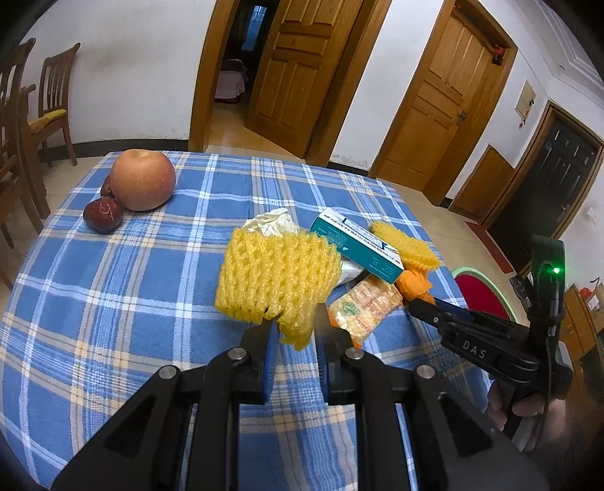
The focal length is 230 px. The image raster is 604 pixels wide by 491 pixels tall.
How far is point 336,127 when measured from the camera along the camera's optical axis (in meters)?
1.378

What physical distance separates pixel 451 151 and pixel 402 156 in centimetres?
56.7

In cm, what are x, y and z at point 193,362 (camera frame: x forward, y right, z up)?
(13.3, -7.2, -7.7)

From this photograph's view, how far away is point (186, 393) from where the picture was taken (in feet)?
0.198

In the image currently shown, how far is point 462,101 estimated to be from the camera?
1.407 metres

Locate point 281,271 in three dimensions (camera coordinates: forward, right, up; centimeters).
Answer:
(12.0, -0.9, -1.1)

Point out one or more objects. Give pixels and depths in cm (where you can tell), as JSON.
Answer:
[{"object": "desk", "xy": [113, 283], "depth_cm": 14.8}, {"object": "yellow foam net", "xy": [277, 278]}]

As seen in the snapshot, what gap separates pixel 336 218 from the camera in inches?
7.93

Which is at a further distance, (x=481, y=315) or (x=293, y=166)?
(x=293, y=166)

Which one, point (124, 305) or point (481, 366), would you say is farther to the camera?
point (124, 305)

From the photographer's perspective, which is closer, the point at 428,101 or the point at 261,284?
the point at 261,284

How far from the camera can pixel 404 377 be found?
0.067m

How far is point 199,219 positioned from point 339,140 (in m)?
1.482

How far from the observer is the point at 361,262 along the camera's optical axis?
0.639 feet

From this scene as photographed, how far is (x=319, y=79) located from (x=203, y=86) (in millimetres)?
822

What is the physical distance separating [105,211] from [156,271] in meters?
0.086

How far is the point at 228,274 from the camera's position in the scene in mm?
112

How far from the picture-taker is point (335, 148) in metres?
1.503
